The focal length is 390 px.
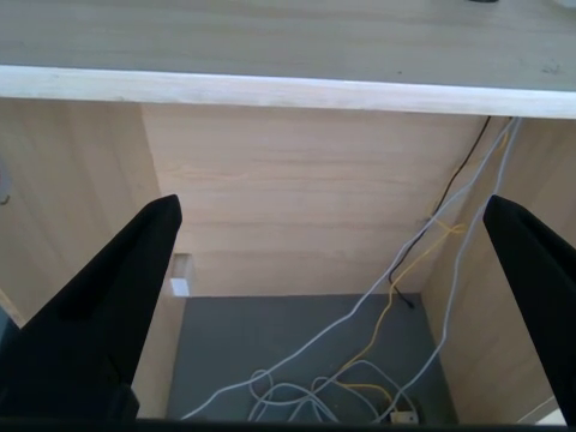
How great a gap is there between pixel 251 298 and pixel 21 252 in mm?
858

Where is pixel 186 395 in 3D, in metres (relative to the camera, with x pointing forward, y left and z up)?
(1.026, 0.268, -0.476)

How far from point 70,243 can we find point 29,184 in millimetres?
104

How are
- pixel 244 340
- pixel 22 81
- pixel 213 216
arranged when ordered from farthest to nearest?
pixel 244 340
pixel 213 216
pixel 22 81

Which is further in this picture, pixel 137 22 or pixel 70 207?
pixel 70 207

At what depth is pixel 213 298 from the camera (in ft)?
3.94

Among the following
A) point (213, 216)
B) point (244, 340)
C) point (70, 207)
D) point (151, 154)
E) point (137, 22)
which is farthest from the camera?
point (244, 340)

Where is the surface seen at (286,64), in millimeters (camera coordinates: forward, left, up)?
(250, 1, 96)

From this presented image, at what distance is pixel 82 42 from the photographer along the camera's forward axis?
10.17 inches

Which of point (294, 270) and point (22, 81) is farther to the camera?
point (294, 270)

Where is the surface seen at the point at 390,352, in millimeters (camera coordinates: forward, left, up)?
(1117, -300, -401)

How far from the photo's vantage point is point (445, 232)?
1.04 metres

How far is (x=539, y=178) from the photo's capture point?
0.71m

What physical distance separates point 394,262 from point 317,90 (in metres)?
0.96

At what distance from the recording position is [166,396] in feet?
3.27

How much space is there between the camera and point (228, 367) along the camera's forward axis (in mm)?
1073

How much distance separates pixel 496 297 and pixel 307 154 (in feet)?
1.73

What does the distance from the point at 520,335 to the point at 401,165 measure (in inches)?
17.23

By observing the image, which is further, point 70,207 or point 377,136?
point 377,136

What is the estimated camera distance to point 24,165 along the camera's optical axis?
0.39 meters

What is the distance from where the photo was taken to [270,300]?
1.21m

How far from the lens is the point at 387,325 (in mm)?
1167

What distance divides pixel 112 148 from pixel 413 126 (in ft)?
1.88
